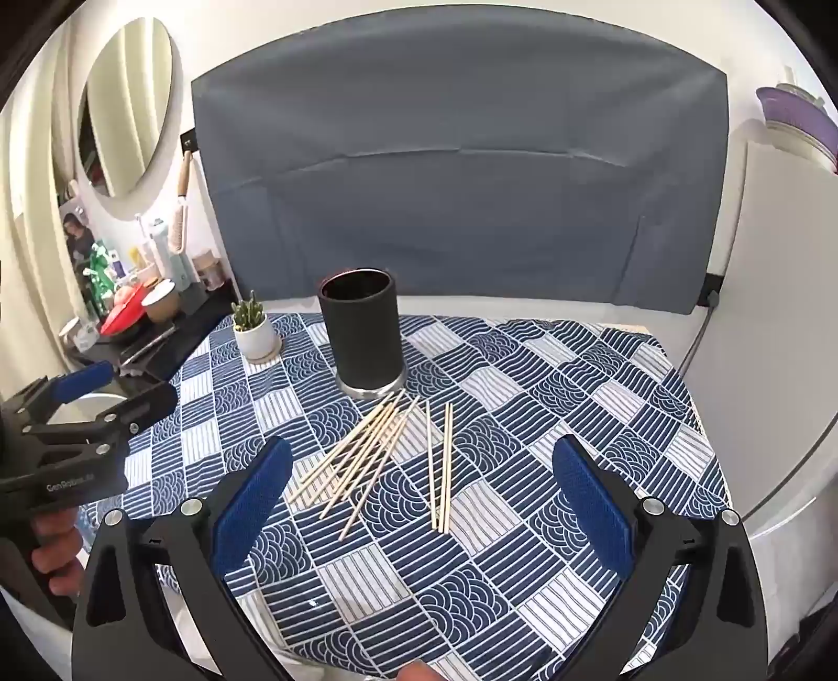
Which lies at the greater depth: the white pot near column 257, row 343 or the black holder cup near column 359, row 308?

The white pot is deeper.

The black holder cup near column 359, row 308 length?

It's about 19.8 cm long.

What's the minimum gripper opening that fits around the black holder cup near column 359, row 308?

Around 9.9 cm across.

